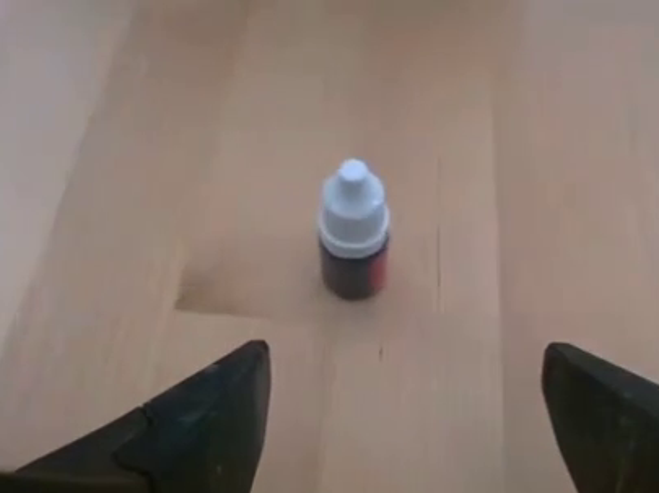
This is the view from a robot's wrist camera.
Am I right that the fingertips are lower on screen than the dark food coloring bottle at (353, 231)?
Yes.

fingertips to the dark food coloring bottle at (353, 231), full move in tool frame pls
0.4 inches left, 1.0 inches up, 0.9 inches forward.

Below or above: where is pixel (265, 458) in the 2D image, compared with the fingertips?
Below.

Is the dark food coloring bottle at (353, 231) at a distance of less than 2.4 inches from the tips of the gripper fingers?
Yes.

